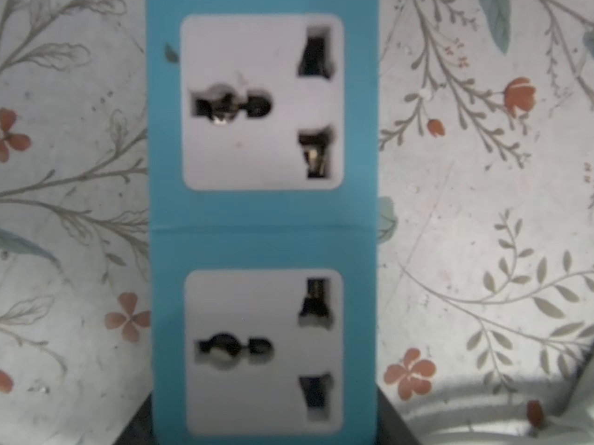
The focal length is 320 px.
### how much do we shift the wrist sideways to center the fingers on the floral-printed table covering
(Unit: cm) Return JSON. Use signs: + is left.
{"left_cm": -9.6}

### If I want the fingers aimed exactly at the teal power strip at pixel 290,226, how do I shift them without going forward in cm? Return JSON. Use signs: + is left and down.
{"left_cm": -0.6, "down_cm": -5.3}

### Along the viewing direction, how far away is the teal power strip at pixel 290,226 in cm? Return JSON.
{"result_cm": 6.8}

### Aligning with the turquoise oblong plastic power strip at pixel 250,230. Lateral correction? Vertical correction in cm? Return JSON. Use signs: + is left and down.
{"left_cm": 0.2, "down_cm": -5.3}

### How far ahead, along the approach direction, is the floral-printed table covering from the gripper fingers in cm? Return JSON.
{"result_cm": 3.8}

